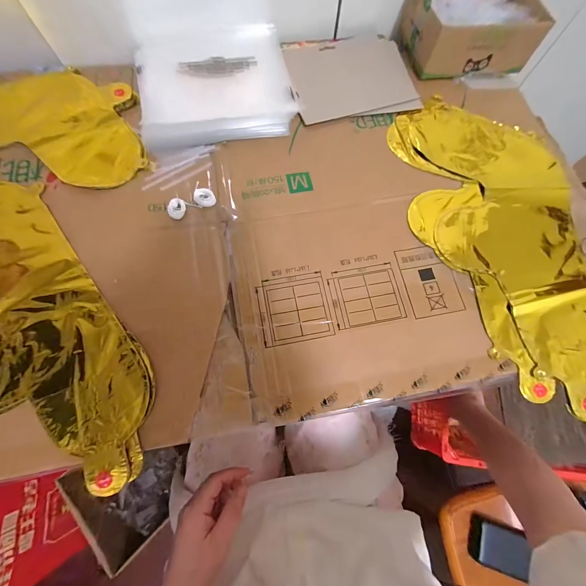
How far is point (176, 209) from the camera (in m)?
0.35
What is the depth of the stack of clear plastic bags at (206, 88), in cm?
43.0
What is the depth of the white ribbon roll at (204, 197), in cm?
36.3
